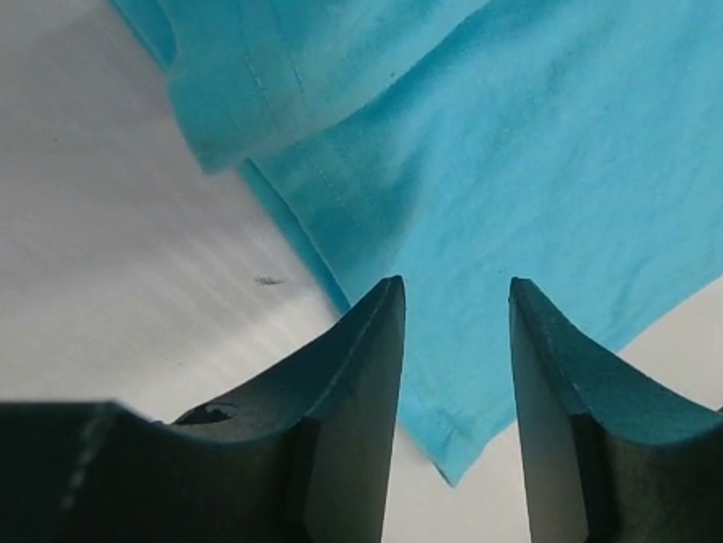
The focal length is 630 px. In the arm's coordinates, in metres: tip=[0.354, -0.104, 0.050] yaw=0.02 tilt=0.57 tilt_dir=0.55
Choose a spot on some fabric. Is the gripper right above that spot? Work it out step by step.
Fabric: pixel (575, 52)
Spot straight below the gripper: (389, 227)
Gap right in the image ≈ 0.056 m
Gap up in the image ≈ 0.040 m
Image right, in the arm's axes = (cos(yaw), sin(yaw)) = (cos(0.02), sin(0.02)) = (1.000, 0.020)
Image up, in the arm's axes = (-sin(yaw), cos(yaw)) = (-0.020, 1.000)
Move = gap right · image right + gap up · image up = 0.056 · (1.000, 0.020) + 0.040 · (-0.020, 1.000) = (0.055, 0.041) m
Target = tip + move = (0.354, -0.104) + (0.055, 0.041) = (0.409, -0.063) m
Distance to move = √(0.055² + 0.041²) = 0.069 m
Lined up (within 0.02 m)? 0.069 ≥ 0.02, so no
